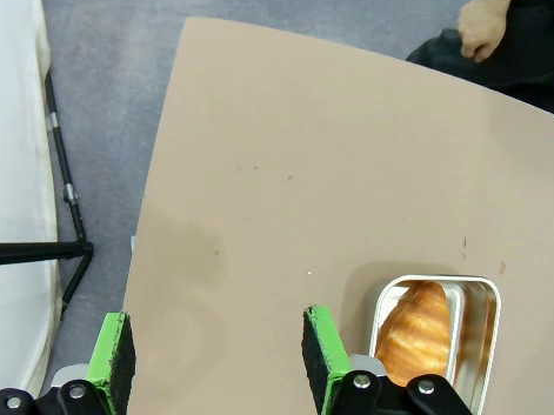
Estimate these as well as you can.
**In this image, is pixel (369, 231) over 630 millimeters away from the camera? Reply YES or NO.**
NO

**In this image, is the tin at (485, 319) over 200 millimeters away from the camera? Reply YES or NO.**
YES

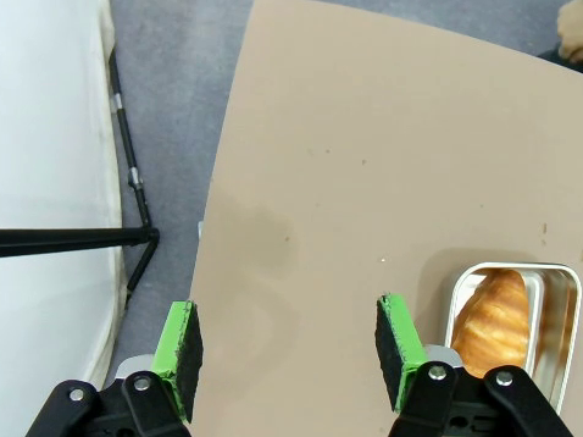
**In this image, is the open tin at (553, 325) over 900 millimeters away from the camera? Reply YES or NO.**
NO

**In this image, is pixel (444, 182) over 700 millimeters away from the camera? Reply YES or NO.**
NO

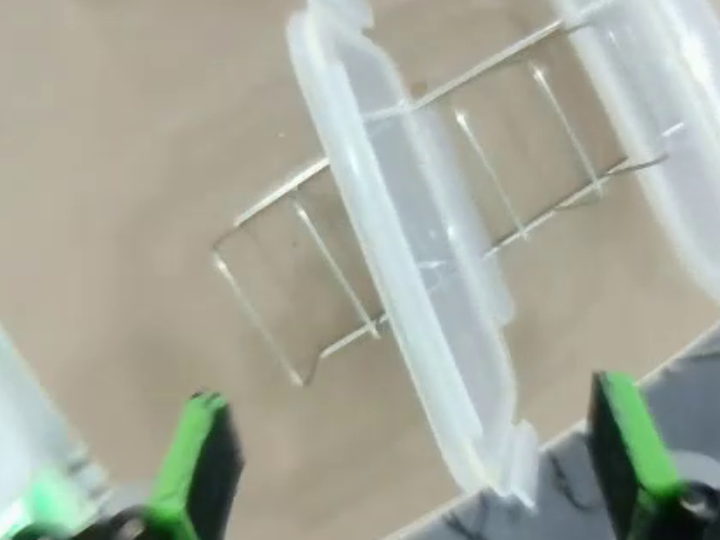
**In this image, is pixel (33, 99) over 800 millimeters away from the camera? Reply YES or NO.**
NO

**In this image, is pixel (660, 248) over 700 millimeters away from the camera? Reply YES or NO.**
NO

